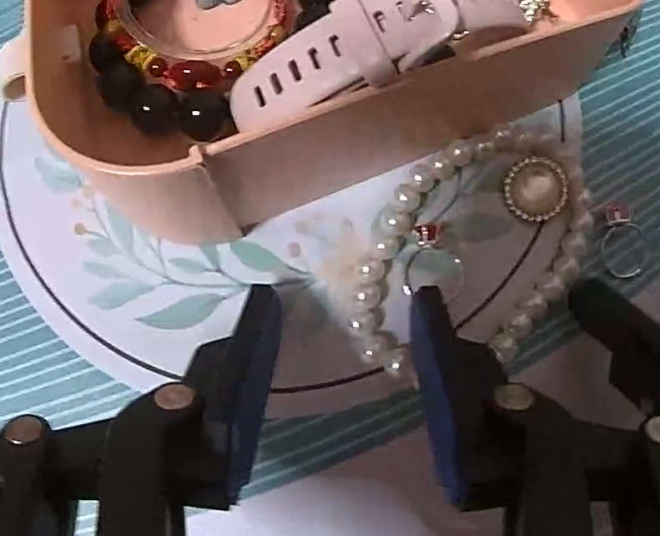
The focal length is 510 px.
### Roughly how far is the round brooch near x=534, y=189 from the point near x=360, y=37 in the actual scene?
~3.0 inches.

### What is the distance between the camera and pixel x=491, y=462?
~2.9 inches.

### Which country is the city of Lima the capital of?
Lima is the capital of Peru.

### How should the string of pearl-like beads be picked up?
Lift it gently with a light grip so the strand isn't pulled hard or snapped.

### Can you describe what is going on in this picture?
Black gripper fingers reach in over a round white mat with a leaf design, which lies on a teal striped surface. A pink container holding beaded jewellery and a pale pink strap sits on the mat. Outside the container are a string of pearl-like beads, a round pearl-like ornament and rings with red stones.

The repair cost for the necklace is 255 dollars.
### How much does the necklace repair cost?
255 dollars

